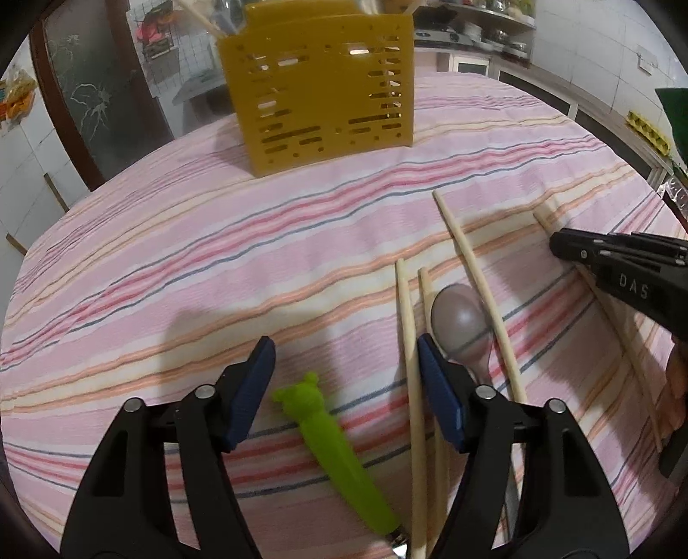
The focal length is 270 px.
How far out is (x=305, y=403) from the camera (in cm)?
10.1

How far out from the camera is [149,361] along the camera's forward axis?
12.2 cm

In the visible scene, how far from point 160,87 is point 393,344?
1.58 meters

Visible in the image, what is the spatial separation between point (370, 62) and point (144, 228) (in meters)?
0.24

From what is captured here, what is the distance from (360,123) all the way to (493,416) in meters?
0.22

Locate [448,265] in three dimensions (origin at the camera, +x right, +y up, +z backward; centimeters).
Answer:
(6.0, 0.4, -14.5)

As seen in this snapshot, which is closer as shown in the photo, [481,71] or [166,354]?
[166,354]

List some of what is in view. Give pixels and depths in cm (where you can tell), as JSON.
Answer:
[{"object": "longer chopstick", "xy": [484, 286], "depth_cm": 13.3}, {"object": "metal spoon", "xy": [461, 322], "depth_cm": 11.2}, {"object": "yellow slotted utensil holder", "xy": [317, 90], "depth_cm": 17.0}, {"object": "green bear-topped utensil handle", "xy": [331, 447], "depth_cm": 9.0}, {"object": "dark-framed glass door", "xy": [87, 94]}]

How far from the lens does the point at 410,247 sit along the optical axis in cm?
15.4

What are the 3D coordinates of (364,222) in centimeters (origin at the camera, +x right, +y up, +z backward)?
(1.3, 3.3, -16.7)

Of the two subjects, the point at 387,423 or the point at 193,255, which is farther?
the point at 193,255

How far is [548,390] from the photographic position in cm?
9.5

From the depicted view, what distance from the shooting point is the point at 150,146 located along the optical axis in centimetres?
108.4

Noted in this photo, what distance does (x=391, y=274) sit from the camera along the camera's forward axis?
0.473 ft

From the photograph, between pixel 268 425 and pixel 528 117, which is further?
pixel 528 117

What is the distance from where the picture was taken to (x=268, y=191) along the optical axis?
0.20 metres

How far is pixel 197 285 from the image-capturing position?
152 millimetres

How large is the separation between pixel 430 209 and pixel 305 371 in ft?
0.43
